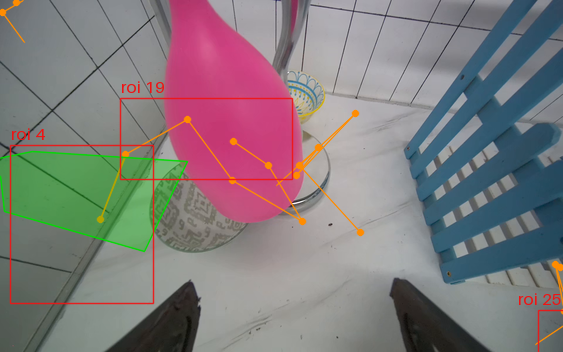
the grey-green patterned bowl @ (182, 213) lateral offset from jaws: left: 134 mm
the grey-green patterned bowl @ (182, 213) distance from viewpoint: 243 mm
